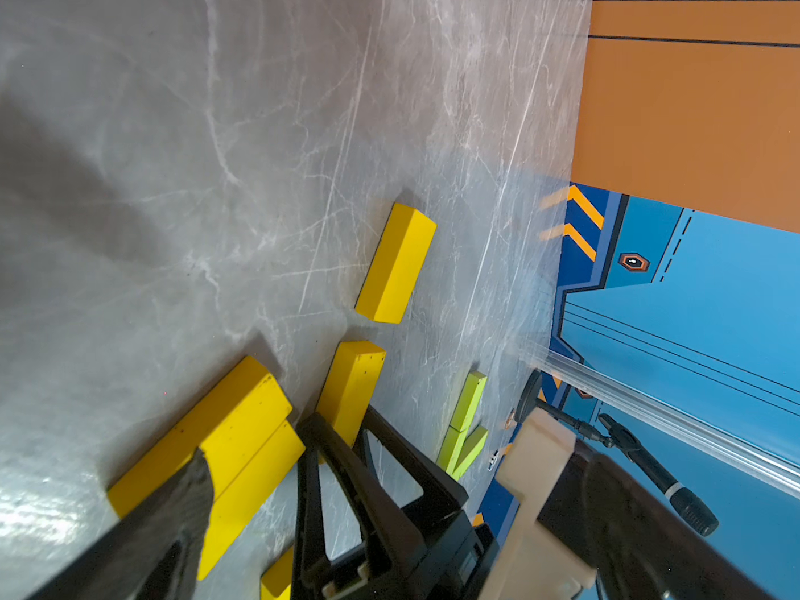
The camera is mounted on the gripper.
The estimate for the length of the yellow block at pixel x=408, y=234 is 5.9 cm.
